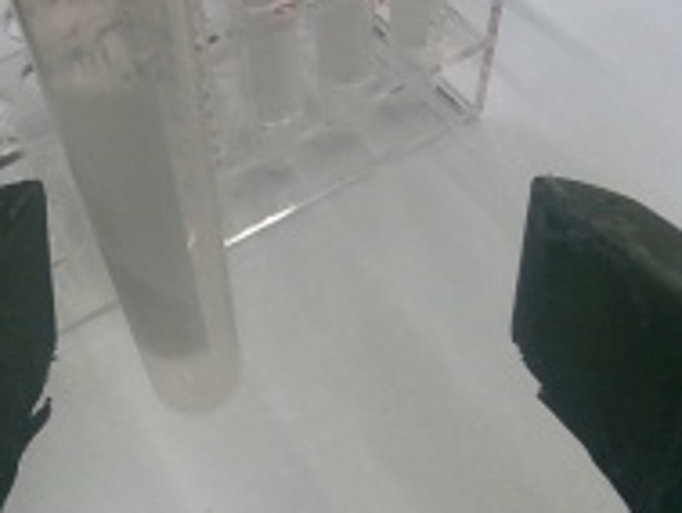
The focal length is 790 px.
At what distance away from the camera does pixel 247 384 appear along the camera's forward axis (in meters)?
0.200

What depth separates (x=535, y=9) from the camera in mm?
280

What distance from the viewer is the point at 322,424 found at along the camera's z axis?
194 mm

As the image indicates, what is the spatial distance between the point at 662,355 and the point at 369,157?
16.3 cm

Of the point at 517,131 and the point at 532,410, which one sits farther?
the point at 517,131

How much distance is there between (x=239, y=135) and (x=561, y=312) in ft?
0.402

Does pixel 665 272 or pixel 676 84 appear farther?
pixel 676 84

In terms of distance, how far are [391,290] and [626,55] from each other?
0.387 ft

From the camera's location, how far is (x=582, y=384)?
0.319 feet

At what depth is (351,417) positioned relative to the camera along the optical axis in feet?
0.639

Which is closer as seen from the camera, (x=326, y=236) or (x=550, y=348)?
(x=550, y=348)

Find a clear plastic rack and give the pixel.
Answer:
(286, 164)

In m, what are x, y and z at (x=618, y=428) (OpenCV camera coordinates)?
(0.030, 0.019, 0.092)

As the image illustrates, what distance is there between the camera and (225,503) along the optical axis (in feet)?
0.598

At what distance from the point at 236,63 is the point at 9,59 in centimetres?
5.3

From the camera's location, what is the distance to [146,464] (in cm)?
18.8

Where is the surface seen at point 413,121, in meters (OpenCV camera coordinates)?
(0.021, -0.041, 0.244)

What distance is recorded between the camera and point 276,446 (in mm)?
190
